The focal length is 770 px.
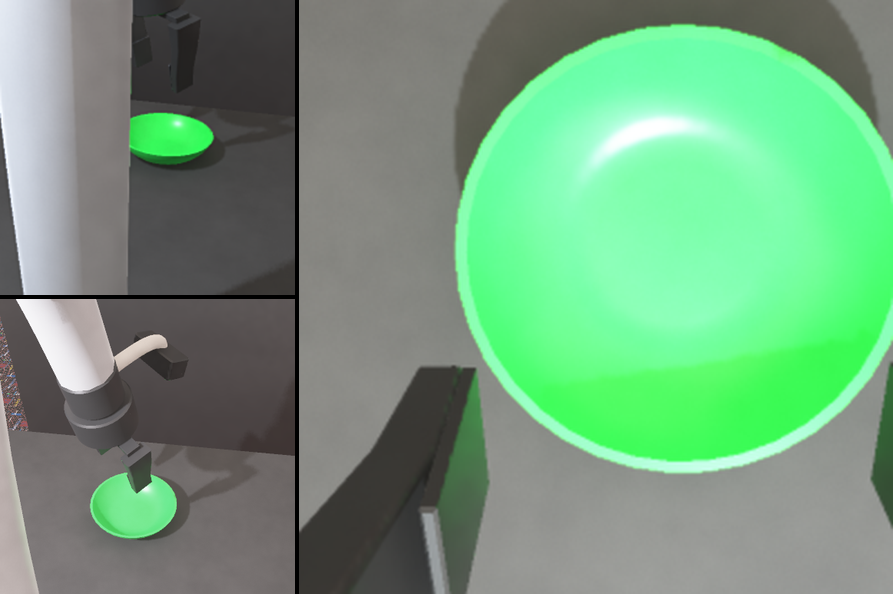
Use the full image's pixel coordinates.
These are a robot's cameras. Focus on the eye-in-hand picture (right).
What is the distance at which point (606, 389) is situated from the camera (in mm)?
227

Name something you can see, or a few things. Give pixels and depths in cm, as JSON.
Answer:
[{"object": "bowl", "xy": [683, 249], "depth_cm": 22.5}]

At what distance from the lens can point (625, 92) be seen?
20.8cm

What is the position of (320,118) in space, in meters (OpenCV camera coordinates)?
(-0.084, -0.055, 0.234)

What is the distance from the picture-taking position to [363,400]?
253 mm

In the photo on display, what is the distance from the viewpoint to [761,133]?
0.692 ft

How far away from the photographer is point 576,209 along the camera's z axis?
0.742 feet

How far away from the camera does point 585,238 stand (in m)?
0.228

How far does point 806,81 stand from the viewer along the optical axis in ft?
0.619

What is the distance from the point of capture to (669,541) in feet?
0.821

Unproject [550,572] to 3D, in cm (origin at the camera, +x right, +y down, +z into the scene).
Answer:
(-1.5, 9.0, 25.8)
